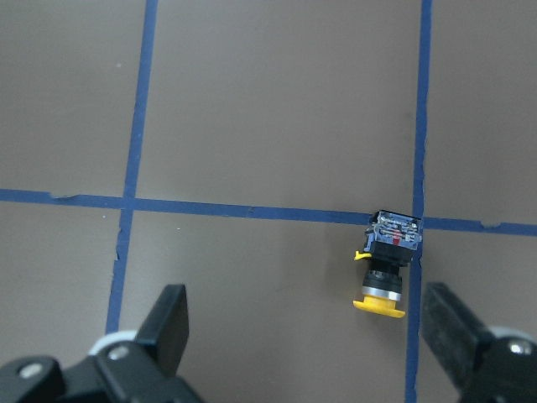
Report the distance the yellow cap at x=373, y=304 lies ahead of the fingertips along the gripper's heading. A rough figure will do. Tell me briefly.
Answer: Roughly 121 millimeters.
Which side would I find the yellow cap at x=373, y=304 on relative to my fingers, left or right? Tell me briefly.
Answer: Going by the photo, right.
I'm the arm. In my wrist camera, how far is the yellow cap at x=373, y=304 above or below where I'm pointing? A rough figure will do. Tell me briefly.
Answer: A correction of 64 millimeters down.
